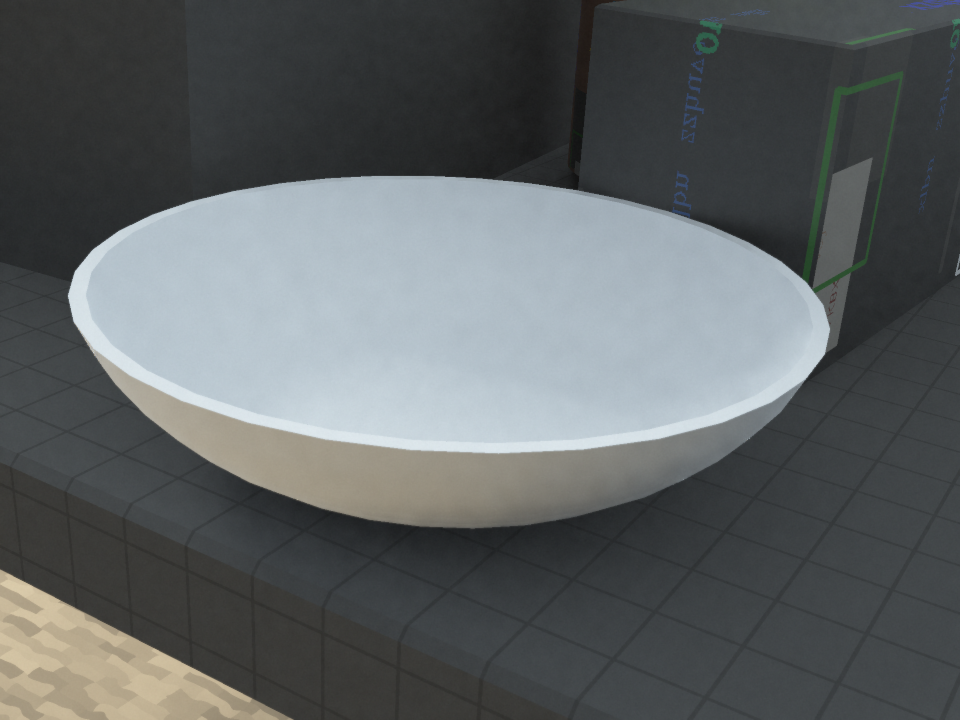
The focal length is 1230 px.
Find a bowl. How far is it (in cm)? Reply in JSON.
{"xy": [447, 343], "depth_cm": 28.4}
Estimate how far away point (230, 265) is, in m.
0.273
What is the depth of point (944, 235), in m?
0.335
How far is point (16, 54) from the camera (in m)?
0.299
